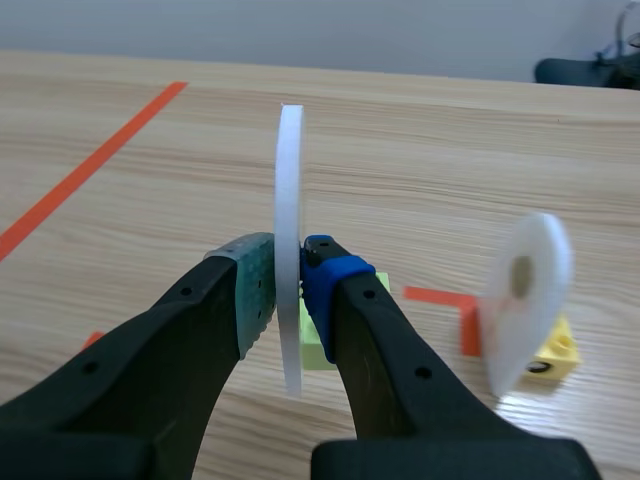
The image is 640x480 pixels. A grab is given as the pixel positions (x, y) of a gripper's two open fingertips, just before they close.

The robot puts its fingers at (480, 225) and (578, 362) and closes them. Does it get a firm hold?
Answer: Yes

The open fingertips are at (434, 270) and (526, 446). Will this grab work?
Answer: No

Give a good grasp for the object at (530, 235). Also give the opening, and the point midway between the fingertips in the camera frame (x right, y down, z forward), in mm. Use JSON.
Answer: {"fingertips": [[479, 270], [580, 310]], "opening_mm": 43, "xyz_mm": [89, 23, 172]}

